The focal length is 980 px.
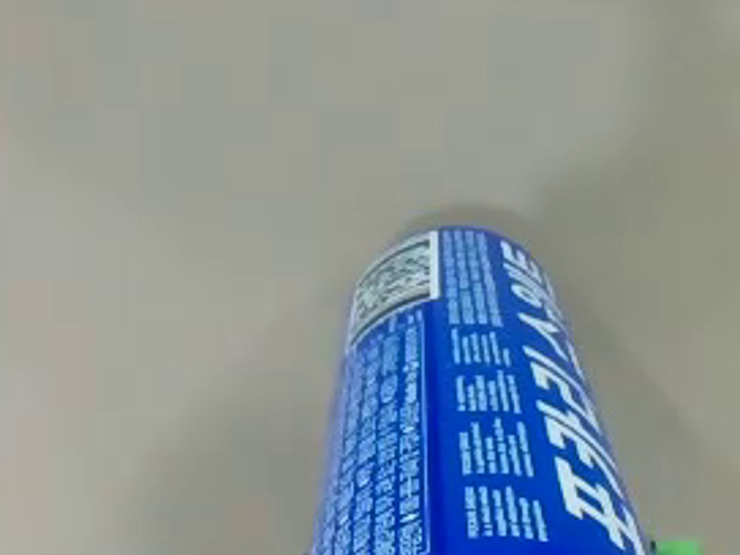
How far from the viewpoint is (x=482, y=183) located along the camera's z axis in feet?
0.801

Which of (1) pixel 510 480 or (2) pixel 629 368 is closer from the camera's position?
(1) pixel 510 480

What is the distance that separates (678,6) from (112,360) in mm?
180

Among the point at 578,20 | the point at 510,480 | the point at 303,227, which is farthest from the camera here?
the point at 303,227

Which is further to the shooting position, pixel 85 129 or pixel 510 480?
pixel 85 129

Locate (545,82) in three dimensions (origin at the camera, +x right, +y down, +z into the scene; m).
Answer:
(0.043, -0.048, 0.237)

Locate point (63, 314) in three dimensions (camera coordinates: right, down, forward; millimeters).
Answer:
(-89, 10, 276)

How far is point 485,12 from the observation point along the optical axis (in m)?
0.237

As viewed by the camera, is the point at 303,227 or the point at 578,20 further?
the point at 303,227

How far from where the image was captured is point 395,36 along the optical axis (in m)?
0.243

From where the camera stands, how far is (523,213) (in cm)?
24.3

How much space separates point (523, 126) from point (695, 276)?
0.187ft

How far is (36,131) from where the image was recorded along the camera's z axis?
0.884ft

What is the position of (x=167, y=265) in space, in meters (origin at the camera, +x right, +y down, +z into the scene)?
(-0.056, -0.004, 0.267)

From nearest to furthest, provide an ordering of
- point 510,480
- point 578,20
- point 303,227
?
point 510,480 < point 578,20 < point 303,227

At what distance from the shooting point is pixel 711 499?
0.244 metres

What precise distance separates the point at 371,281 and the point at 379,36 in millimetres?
63

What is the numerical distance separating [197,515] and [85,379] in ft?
0.168

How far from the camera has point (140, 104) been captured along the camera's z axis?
26.1 cm

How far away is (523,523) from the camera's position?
0.393 ft

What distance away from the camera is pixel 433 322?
7.14 inches

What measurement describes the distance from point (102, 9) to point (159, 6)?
0.018 metres

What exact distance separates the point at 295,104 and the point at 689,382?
0.124 m
